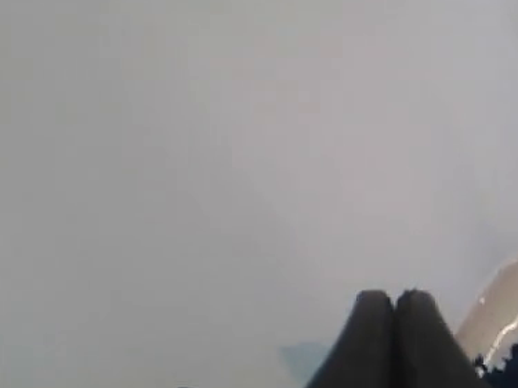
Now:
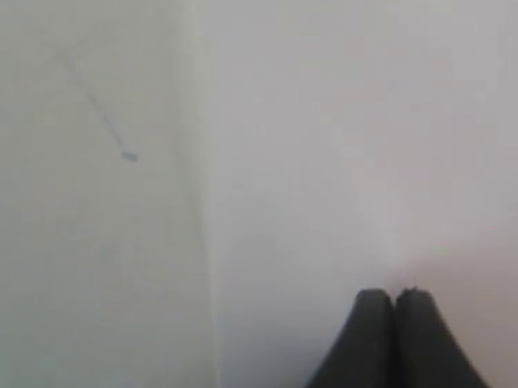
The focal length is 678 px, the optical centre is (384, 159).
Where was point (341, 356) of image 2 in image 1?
on the gripper
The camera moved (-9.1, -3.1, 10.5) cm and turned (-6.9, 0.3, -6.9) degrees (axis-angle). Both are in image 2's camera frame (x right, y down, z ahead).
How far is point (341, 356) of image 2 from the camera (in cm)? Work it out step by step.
In image 1: it moves with the camera, so can't triangulate
Depth by eye ~ 9.2 cm
